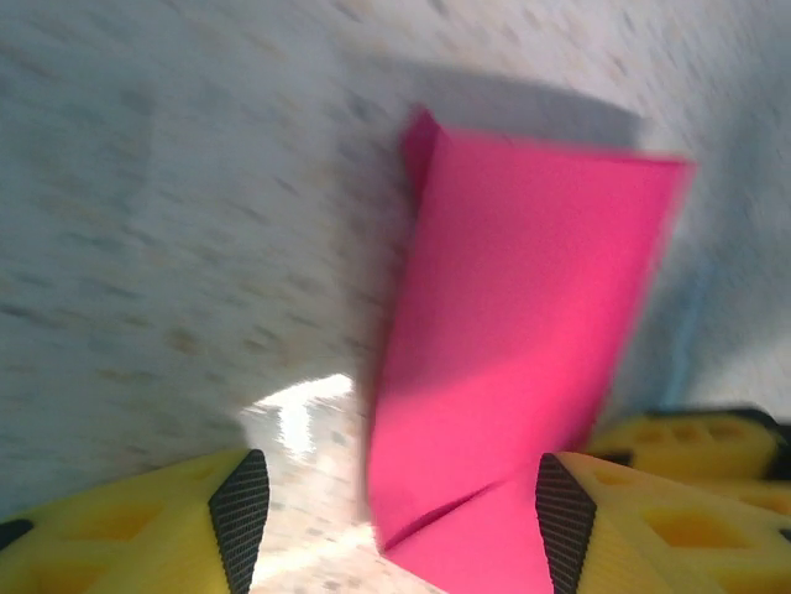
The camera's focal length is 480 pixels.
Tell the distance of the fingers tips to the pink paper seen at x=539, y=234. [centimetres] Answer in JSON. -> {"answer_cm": 6.4}
